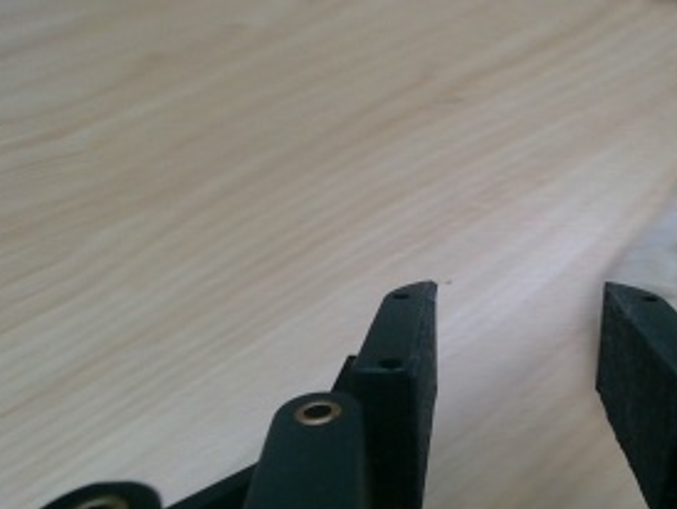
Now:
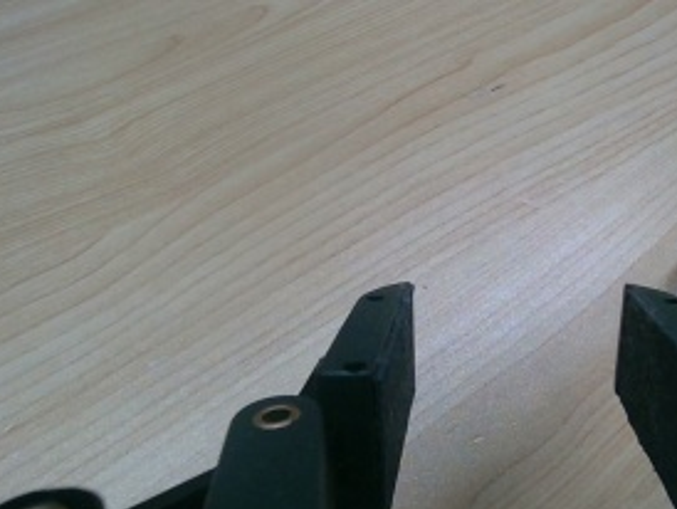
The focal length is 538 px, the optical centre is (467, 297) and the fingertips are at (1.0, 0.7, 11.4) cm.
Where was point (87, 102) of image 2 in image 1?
[72, 116]
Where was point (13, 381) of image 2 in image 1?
[1, 372]
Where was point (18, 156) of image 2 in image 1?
[6, 167]
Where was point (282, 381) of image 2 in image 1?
[252, 370]
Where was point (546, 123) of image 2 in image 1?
[499, 132]
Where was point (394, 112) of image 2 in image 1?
[358, 123]
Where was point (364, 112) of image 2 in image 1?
[331, 123]
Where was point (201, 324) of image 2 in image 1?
[176, 319]
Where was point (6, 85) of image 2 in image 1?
out of view
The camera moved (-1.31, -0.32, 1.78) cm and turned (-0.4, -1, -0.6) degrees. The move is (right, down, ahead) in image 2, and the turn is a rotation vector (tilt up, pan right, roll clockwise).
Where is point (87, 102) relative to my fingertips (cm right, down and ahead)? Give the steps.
In image 1: (72, 116)
Lens distortion: small
Corrected for the turn = (72, 116) rotated by (0.4, 1, 0.6) degrees = (87, 110)
Parallax in y = 110 - 102 = 8 px, too small to triangulate
Depth ≈ 21.4 cm
Right of the camera ≈ -15.3 cm
Down from the camera ≈ -7.8 cm
Offset = (right, down, depth) - fingertips = (-15.3, -7.8, 21.4) - (1.0, 0.7, 11.4) = (-16.3, -8.5, 10.0) cm
Is that point where the fingertips would close? no
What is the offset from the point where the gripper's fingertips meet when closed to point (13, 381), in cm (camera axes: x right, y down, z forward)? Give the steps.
In image 1: (1, 372)
Lens distortion: small
Corrected for the turn = (1, 372) rotated by (0.4, 1, 0.6) degrees = (17, 362)
Parallax in y = 362 - 381 = -19 px
Pixels from centre = 362 - 297 = 65 px
Depth = (focal length · move down - pixels from centre · move ahead) / parallax = (538 · (-0.32) - 65 · 1.78) / (-19) = (-172.16 - 115.7) / (-19) = -287.86 / (-19) = 15.2 cm
Right of the camera ≈ -13.0 cm
Down from the camera ≈ 2.4 cm
Offset = (right, down, depth) - fingertips = (-13.0, 2.4, 15.2) - (1.0, 0.7, 11.4) = (-14.0, 1.7, 3.8) cm
Is that point where the fingertips would close? no
